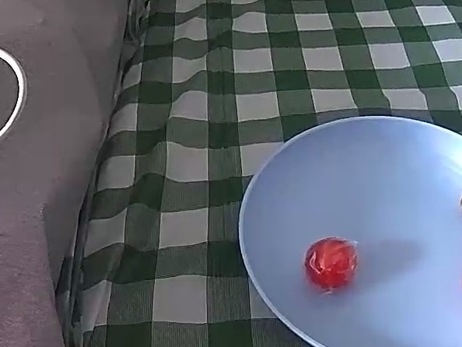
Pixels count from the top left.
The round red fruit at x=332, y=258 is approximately 3.0 cm in width.
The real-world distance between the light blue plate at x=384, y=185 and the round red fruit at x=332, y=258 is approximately 8.8 cm.
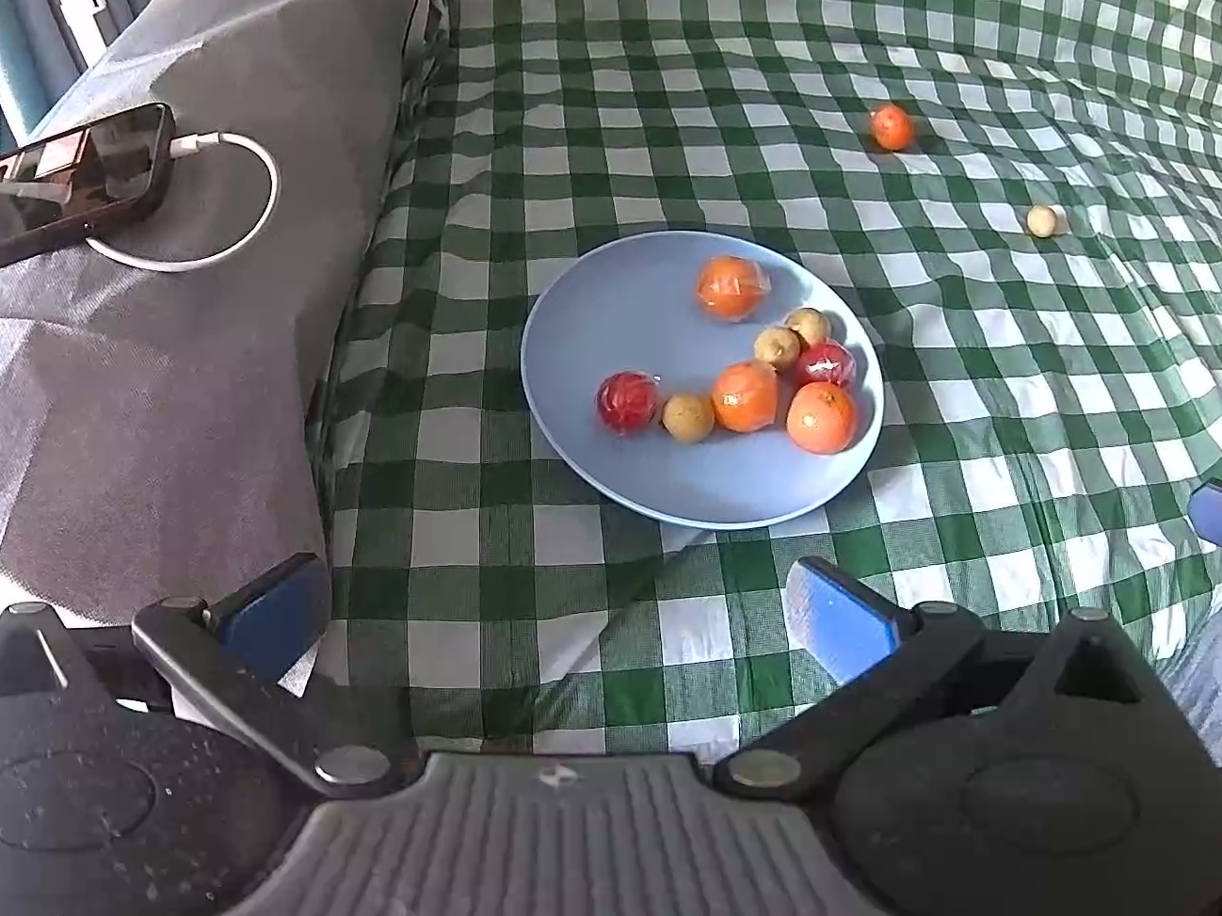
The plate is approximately 19.2 cm in width.
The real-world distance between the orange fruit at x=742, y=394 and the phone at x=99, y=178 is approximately 31.2 cm.
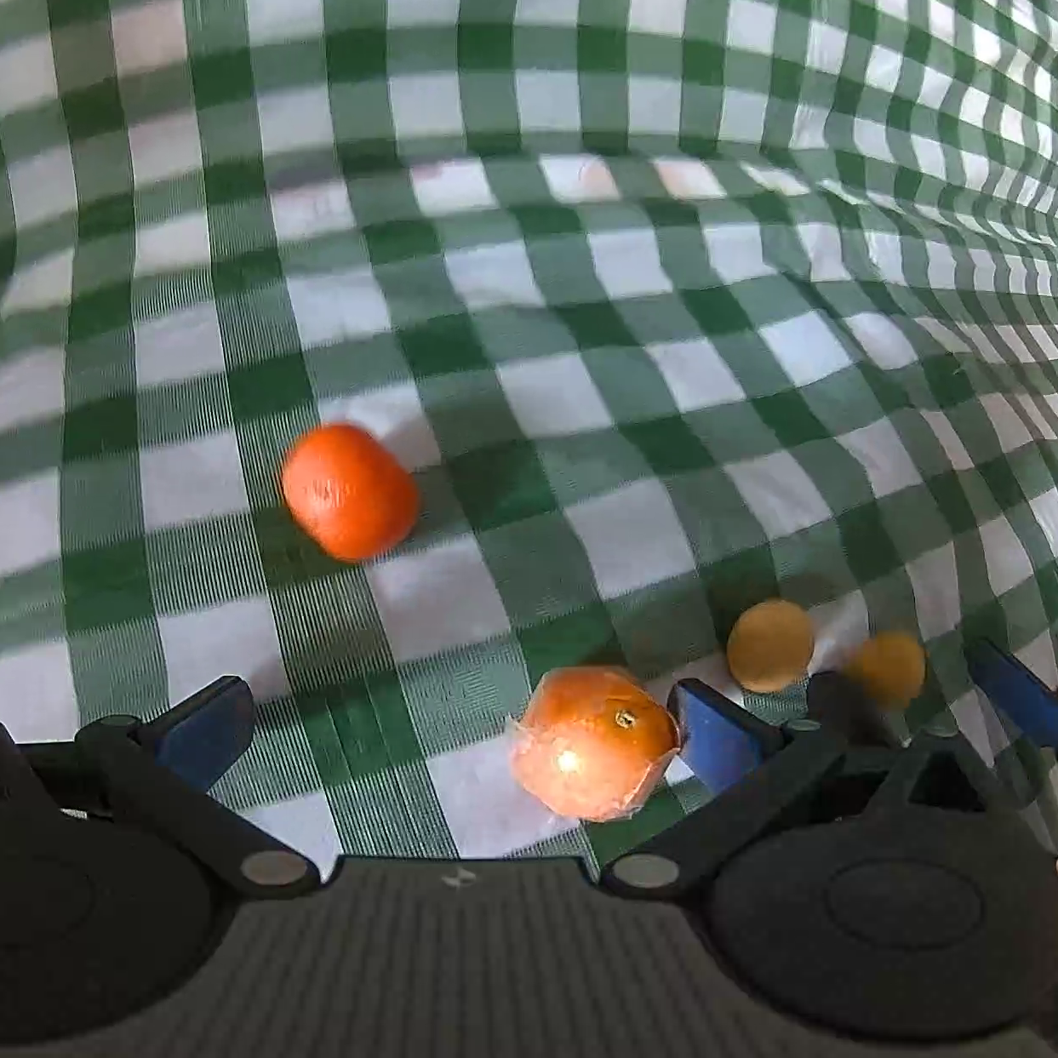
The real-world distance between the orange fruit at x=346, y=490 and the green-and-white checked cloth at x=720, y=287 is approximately 18.7 cm.
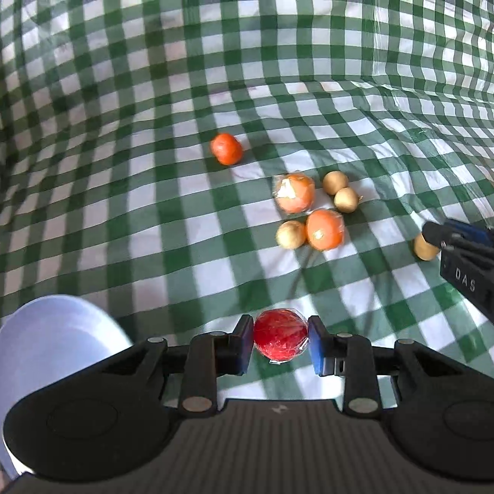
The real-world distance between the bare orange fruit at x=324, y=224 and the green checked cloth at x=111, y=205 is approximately 22.8 cm.
